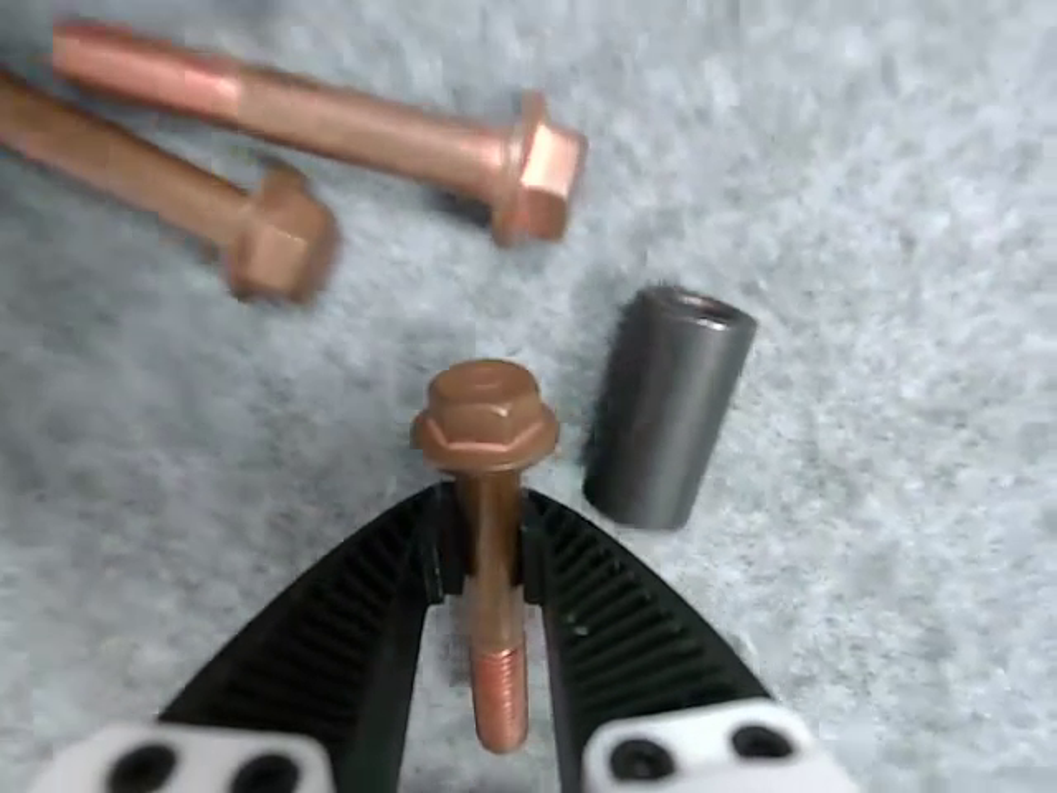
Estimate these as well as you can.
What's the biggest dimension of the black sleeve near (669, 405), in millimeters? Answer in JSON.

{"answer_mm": 38}

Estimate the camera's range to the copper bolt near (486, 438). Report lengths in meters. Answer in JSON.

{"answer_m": 0.11}

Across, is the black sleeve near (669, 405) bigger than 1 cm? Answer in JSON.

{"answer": true}

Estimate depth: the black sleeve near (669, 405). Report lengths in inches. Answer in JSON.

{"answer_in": 4}

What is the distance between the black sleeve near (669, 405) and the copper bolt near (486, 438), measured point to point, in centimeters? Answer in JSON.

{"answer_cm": 3}

